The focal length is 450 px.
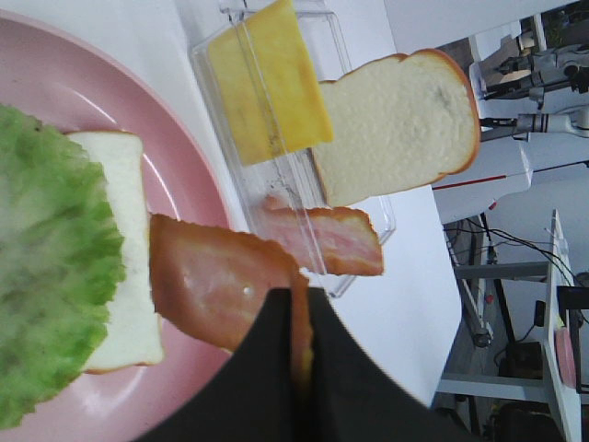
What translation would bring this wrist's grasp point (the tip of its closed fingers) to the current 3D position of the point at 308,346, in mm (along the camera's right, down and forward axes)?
(3, -3, -32)

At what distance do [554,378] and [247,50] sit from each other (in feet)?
5.442

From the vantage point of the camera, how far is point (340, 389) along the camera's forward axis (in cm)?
7.3

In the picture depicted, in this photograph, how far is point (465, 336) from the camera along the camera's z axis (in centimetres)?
282.4

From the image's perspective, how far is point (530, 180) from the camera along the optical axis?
1.549 meters

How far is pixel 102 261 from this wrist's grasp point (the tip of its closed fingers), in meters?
0.104

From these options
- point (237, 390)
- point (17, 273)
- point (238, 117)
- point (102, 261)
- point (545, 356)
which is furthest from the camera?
point (545, 356)

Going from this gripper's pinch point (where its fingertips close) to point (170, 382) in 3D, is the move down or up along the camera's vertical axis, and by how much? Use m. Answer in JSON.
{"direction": "down", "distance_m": 0.060}

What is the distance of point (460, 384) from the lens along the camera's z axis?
186.3 centimetres

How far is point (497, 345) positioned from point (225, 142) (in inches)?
138.59

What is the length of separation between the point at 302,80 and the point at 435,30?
1.342 feet

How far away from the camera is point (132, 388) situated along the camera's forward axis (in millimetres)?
220

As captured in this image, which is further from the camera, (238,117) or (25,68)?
(238,117)

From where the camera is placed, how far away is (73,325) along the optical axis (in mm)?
177

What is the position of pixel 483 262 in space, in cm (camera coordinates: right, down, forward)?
(124.1, 40.2, 297.4)

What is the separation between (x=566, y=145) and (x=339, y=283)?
62.63 inches

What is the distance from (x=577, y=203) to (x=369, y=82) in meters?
2.948

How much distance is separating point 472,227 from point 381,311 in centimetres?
265.0

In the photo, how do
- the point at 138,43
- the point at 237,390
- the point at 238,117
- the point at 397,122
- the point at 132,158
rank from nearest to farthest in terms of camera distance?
the point at 237,390
the point at 132,158
the point at 138,43
the point at 238,117
the point at 397,122

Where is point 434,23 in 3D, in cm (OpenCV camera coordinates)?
(18.1, -22.7, 58.5)

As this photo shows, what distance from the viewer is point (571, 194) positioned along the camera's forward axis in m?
2.779

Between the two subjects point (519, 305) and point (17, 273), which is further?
point (519, 305)

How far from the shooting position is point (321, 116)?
252 mm

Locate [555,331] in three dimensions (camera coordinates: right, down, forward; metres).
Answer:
(0.874, 0.435, 1.526)

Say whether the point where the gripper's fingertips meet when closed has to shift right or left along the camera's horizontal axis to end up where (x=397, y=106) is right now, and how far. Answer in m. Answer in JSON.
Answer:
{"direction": "right", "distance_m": 0.078}

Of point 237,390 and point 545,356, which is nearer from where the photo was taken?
point 237,390

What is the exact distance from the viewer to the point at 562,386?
1541mm
